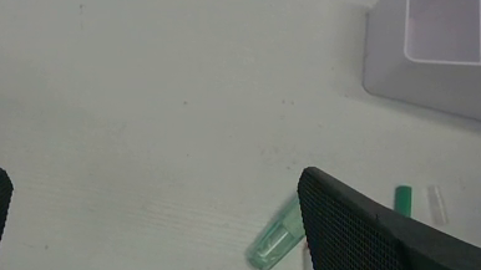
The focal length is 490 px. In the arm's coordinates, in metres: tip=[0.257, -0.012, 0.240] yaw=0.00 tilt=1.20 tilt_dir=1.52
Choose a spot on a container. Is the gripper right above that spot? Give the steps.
Container: pixel (478, 57)
Spot straight below the gripper: (117, 262)
Offset right in the picture ≈ 0.259 m
Offset up in the picture ≈ 0.142 m
Picture right, in the arm's axes = (cos(yaw), sin(yaw)) = (cos(0.00), sin(0.00)) = (1.000, 0.000)
Picture up, in the arm's axes = (-sin(yaw), cos(yaw)) = (0.000, 1.000)
Move = offset right * picture right + offset up * picture up = 0.259 * (1.000, 0.000) + 0.142 * (0.000, 1.000) = (0.259, 0.142) m
Goal = tip + move = (0.257, -0.012) + (0.259, 0.142) = (0.516, 0.130) m
Distance to move = sqrt(0.259^2 + 0.142^2) = 0.295 m
Lined up (within 0.02 m)? 0.295 >= 0.02, so no
